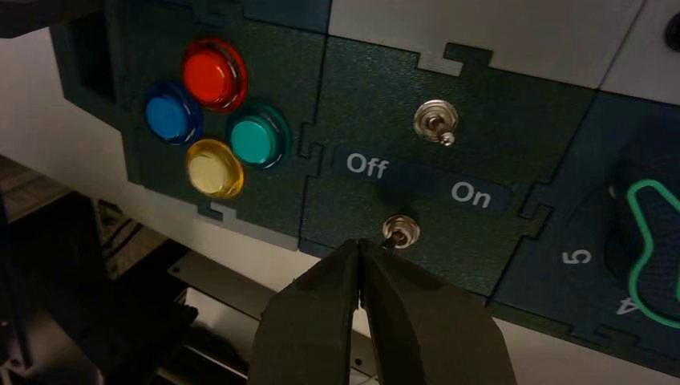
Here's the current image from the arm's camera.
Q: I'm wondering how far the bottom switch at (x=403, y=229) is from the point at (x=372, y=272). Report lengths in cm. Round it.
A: 5cm
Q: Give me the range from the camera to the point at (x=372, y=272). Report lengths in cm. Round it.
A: The depth is 11cm.
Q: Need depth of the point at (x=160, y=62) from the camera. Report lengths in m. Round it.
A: 0.16m, roughly.
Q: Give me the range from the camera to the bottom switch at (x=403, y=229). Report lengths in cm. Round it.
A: It's about 16cm away.
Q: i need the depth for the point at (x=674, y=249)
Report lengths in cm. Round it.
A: Somewhere near 11cm.
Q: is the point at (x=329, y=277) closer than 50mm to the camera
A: no
